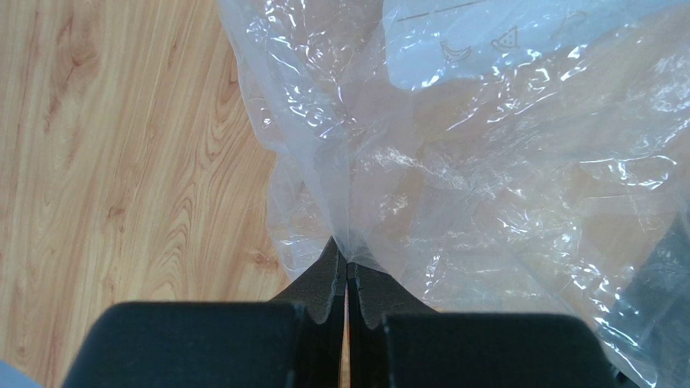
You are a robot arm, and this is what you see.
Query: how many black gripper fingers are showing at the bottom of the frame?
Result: There are two black gripper fingers.
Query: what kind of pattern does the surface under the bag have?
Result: It has a light brown wood grain pattern.
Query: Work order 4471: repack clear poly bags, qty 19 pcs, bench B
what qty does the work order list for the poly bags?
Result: 19 pcs
Query: Tell me the distance between the camera and the spot at pixel (213, 150). Use millimetres. No need to be exact. Answer in JSON.
Result: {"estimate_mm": 338}
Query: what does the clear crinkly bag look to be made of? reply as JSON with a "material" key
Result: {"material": "plastic"}
